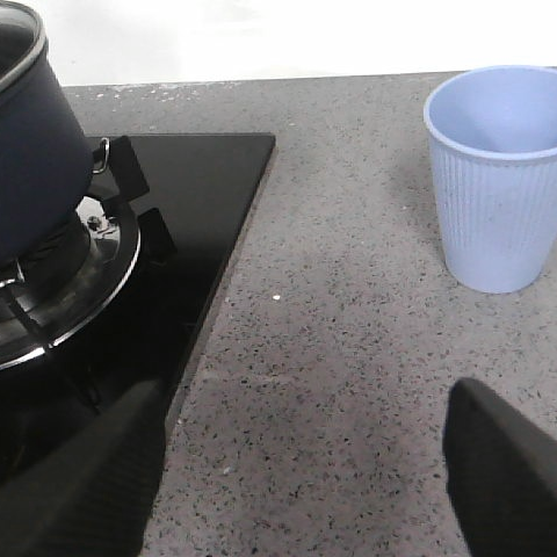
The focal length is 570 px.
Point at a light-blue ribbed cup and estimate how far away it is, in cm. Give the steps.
Position in the image: (512, 128)
Edges: (449, 270), (534, 66)
Size in the image = sqrt((534 - 449)^2 + (270 - 66)^2) = 221 px
True size ≈ 11.7 cm
Distance from the camera = focal length * true size / size in the image = 570 * 11.7 / 221 = 30.2 cm
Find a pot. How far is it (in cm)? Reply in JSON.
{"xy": [14, 159], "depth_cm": 28.6}
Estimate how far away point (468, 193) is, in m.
0.272
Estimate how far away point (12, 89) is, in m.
0.274
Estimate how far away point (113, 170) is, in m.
0.396
